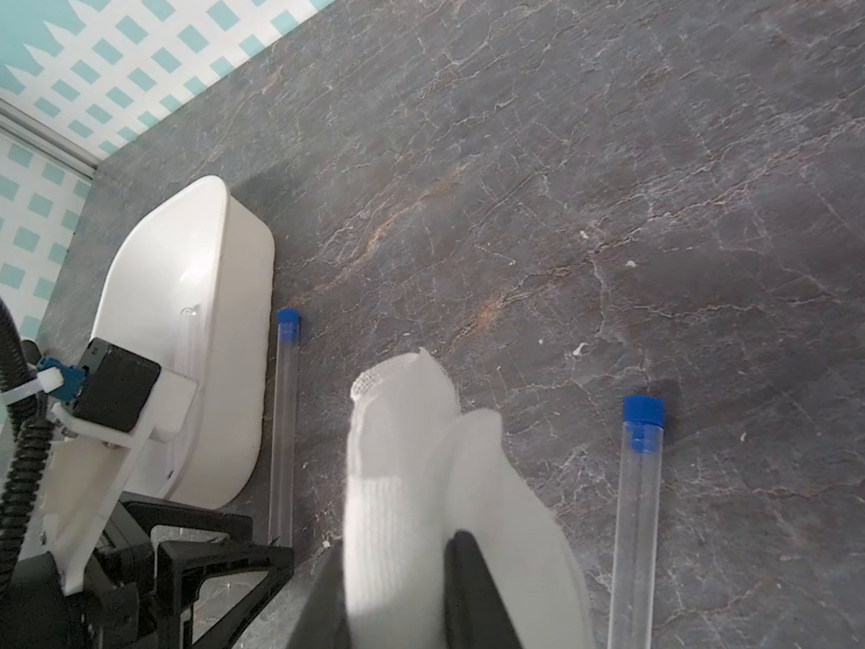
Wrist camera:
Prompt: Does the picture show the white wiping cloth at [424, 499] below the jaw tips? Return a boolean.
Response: False

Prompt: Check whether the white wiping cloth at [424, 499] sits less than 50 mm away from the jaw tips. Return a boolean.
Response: True

